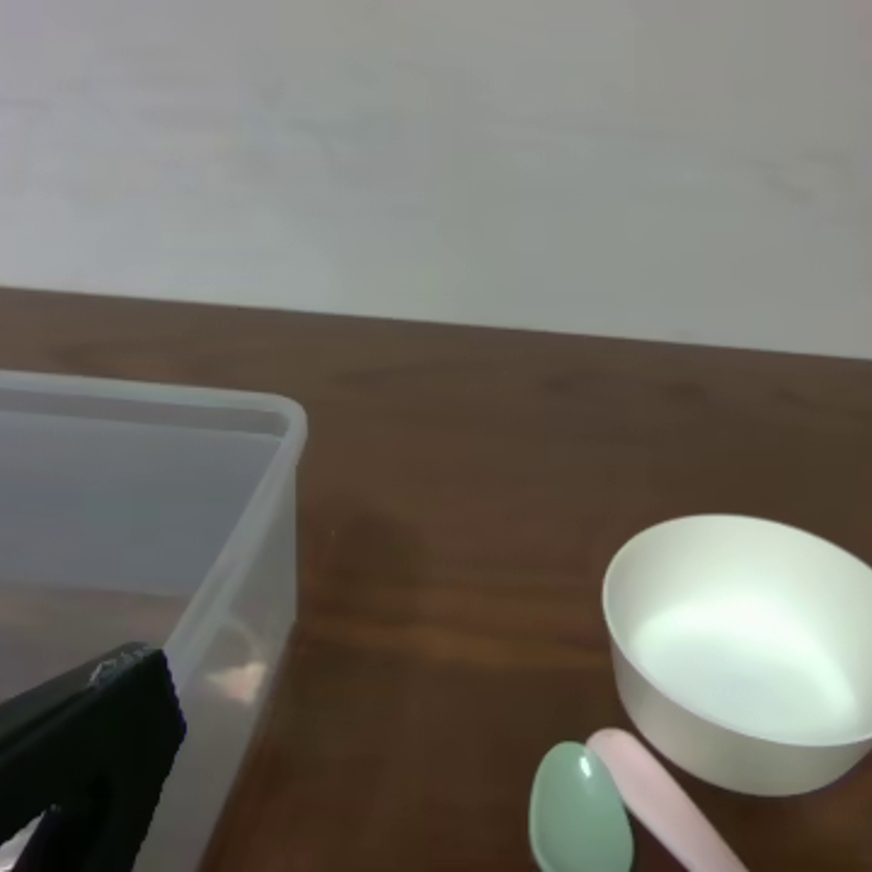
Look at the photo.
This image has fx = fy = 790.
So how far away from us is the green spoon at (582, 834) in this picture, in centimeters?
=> approx. 25.7 centimetres
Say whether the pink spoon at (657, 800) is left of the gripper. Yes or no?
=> no
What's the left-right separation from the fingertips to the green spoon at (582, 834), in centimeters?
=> right by 1.3 centimetres
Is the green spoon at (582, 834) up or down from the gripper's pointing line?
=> down
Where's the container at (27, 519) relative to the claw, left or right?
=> left
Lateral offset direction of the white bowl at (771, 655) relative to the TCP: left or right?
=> right
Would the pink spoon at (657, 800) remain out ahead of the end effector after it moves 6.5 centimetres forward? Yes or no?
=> yes
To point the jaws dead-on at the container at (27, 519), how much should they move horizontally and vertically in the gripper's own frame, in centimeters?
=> left by 21.5 centimetres, down by 9.7 centimetres
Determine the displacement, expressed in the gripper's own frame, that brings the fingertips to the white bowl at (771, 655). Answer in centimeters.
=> right by 9.8 centimetres, down by 15.7 centimetres, forward by 19.8 centimetres
